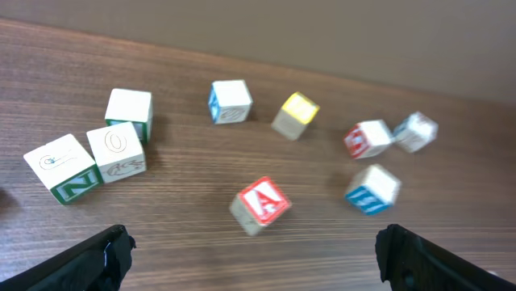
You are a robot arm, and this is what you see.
If this photo were flipped left-to-right, would the blue-lettered cube at pixel (372, 193) appear to the right or left of the green-faced cube at pixel (117, 149)?
=> left
If the arm carries something sideways from the green-faced cube at pixel (117, 149) to the blue-lettered cube at pixel (372, 193), which direction does it move across the picture, left or right?
=> right
Reading the picture upward from its lower edge, which comes last, the blue-lettered cube at pixel (372, 193) or the green-faced cube at pixel (117, 149)?
=> the green-faced cube
